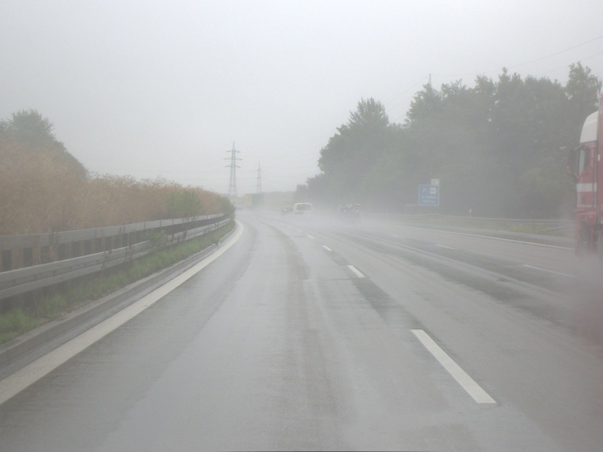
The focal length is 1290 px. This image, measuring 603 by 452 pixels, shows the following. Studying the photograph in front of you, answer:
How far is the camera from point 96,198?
84.9 feet

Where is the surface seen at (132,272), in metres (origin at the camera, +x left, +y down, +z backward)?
(3.15, 0.87, -24.18)

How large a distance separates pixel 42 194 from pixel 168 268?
9.28 m

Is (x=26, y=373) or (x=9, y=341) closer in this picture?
(x=26, y=373)

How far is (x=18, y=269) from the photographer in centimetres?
1952

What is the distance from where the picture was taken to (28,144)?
1987 cm

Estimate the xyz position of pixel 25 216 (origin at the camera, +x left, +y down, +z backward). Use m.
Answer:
(3.80, -0.13, -17.81)

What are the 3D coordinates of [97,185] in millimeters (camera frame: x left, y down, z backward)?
(4318, -853, -27426)

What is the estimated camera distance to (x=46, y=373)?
11.8 metres

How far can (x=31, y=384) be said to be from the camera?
1108 centimetres

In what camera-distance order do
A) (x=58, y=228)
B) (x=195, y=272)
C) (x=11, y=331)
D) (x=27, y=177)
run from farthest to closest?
1. (x=195, y=272)
2. (x=58, y=228)
3. (x=27, y=177)
4. (x=11, y=331)

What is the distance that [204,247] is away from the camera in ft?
128

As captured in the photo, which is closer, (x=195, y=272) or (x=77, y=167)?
(x=77, y=167)

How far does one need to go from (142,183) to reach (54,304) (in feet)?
63.7

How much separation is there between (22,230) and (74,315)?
2.60 m

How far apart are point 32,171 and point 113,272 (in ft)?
8.20

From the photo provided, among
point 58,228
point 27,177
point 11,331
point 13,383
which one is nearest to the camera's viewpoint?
point 13,383

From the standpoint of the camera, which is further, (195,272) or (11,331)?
(195,272)

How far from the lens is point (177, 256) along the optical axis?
3086 cm

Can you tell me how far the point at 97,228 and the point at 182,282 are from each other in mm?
2184

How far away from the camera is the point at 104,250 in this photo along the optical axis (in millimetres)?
23815

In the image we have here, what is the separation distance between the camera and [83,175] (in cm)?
2491

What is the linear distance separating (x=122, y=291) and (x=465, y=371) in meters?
10.2
